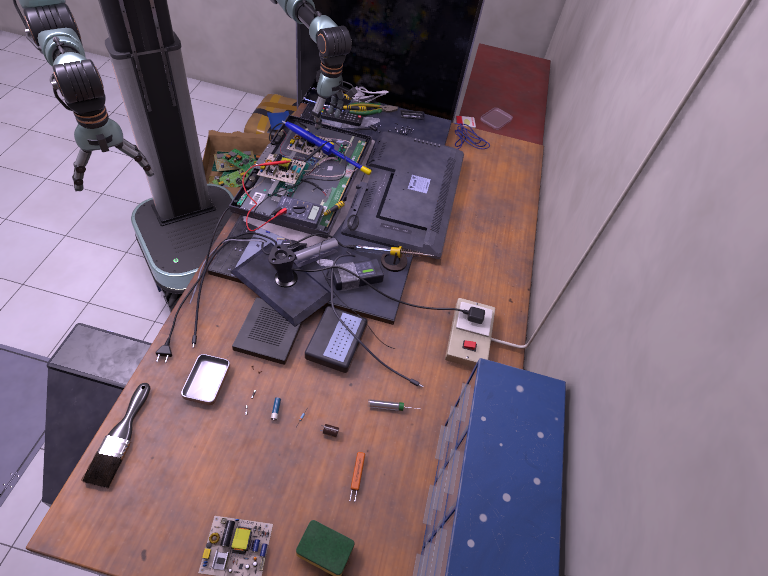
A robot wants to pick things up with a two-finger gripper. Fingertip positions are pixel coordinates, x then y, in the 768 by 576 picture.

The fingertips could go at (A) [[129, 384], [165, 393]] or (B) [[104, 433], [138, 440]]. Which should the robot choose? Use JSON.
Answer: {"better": "B", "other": "off_balance"}

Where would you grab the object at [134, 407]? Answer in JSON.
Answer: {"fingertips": [[107, 429], [138, 436]]}

